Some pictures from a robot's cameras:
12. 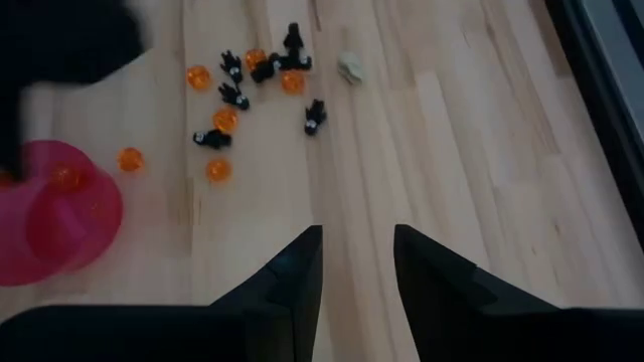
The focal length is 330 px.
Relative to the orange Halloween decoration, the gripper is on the right.
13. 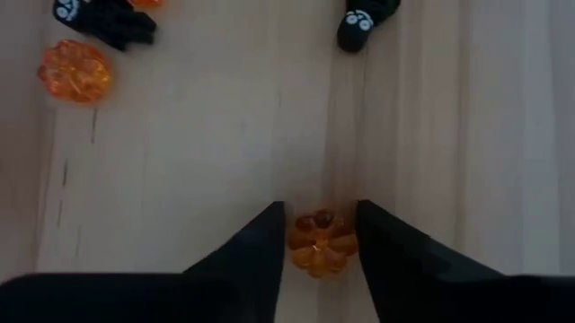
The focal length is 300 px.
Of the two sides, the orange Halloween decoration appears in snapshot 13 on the left.
